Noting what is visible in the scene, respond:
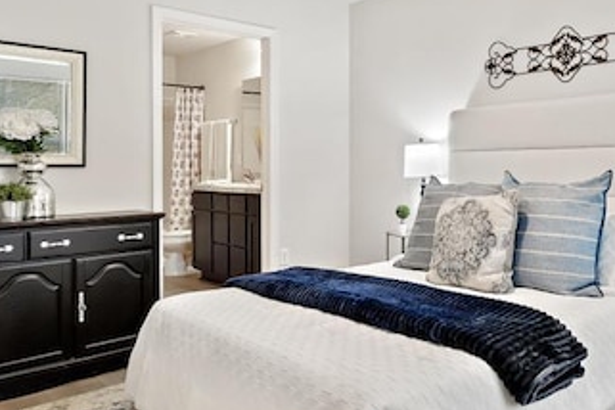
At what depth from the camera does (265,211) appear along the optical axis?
474 centimetres

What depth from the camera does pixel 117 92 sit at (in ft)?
13.2

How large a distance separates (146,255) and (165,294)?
1.93m

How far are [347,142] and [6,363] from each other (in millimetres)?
2796

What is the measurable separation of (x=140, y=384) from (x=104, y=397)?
2.27 feet

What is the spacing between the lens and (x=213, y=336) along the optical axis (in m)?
2.25

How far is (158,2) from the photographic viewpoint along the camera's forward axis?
13.5 feet

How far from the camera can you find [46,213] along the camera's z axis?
12.0ft

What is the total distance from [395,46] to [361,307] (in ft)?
9.44

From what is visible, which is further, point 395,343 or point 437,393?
point 395,343

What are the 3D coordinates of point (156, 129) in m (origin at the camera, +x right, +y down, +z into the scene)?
(-0.94, -0.50, 4.17)

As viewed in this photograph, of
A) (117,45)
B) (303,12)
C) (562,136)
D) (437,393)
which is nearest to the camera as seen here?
(437,393)

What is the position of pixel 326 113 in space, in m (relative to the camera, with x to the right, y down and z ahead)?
(0.17, -0.74, 4.95)

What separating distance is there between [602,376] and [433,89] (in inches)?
106

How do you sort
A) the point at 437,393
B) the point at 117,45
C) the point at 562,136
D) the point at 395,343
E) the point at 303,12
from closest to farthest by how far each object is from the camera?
1. the point at 437,393
2. the point at 395,343
3. the point at 562,136
4. the point at 117,45
5. the point at 303,12

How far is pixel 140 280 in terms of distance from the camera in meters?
3.76

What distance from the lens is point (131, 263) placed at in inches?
146

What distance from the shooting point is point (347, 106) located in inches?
200

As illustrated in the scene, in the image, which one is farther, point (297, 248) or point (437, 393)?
point (297, 248)

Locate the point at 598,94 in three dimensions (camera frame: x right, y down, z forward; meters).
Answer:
(1.63, -0.62, 3.15)

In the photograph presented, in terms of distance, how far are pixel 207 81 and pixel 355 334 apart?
5414 mm

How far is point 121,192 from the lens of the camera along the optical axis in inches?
161
